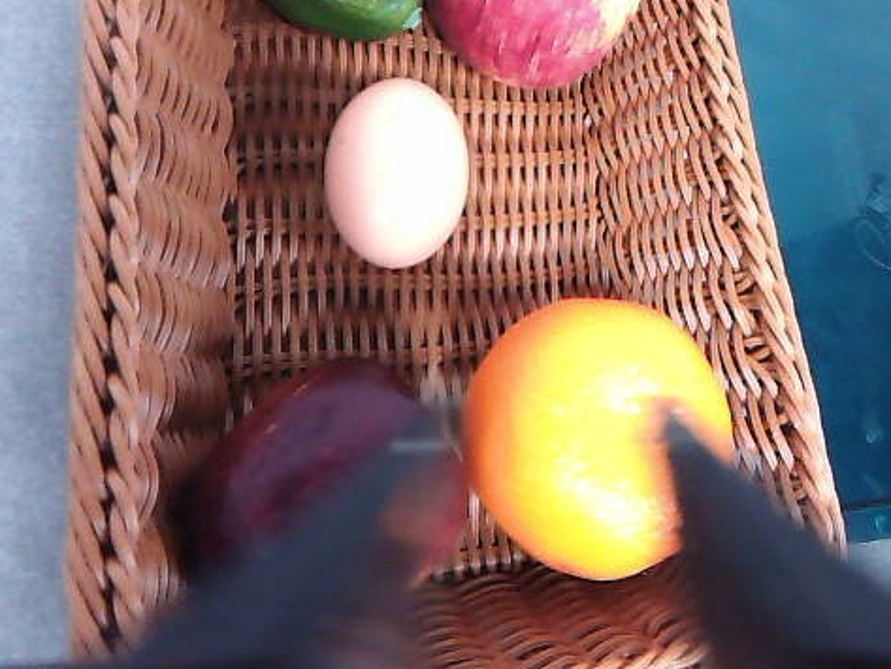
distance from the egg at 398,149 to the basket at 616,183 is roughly 3.7 inches
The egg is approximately 1.7 inches in width.
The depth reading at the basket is 12.3 inches.
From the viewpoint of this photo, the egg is 9.9 inches away.
